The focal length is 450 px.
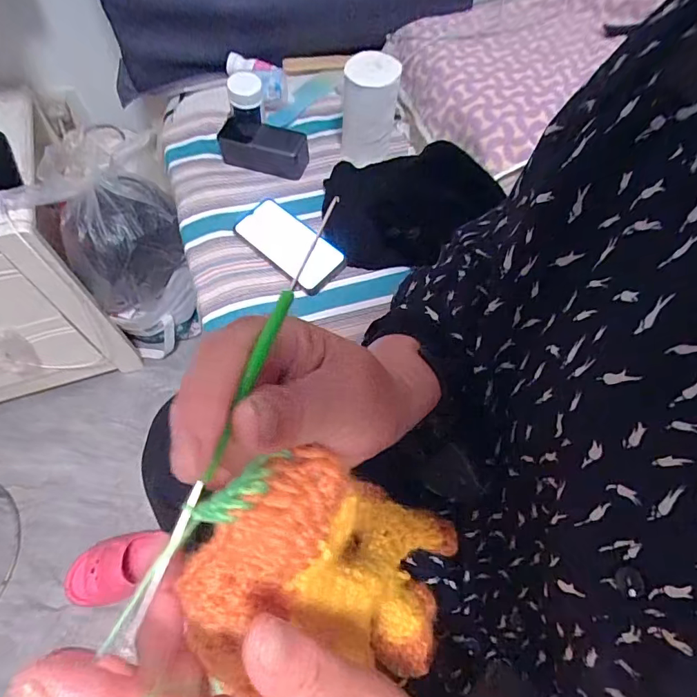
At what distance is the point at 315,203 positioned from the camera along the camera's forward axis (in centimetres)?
68.5

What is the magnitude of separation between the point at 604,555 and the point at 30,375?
3.844 ft

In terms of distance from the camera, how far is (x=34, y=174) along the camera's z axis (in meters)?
0.81

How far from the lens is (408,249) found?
0.61 meters

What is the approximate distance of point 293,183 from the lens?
714mm

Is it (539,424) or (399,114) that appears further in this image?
(399,114)

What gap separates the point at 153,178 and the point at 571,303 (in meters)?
0.94

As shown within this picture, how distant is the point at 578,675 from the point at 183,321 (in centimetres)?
104.3

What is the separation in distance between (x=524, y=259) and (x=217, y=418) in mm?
179

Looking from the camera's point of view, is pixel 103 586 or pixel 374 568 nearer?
pixel 374 568

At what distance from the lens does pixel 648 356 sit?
176mm

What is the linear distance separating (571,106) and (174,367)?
3.559 ft

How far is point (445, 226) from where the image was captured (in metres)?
0.59

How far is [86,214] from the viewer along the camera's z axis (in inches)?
31.50

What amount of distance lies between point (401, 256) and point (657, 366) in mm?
468

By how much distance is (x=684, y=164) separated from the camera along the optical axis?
7.00 inches

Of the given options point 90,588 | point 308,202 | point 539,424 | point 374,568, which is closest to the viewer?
point 539,424

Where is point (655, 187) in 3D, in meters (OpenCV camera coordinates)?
(0.127, -0.067, 0.186)

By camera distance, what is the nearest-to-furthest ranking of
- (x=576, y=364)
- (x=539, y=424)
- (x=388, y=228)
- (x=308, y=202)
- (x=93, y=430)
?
1. (x=576, y=364)
2. (x=539, y=424)
3. (x=388, y=228)
4. (x=308, y=202)
5. (x=93, y=430)

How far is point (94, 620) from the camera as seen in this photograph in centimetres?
88.9

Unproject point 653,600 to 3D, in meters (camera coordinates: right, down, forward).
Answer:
(0.118, 0.097, 0.173)

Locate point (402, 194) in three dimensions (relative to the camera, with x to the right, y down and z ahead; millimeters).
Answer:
(73, -206, 602)

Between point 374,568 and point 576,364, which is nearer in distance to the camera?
point 576,364
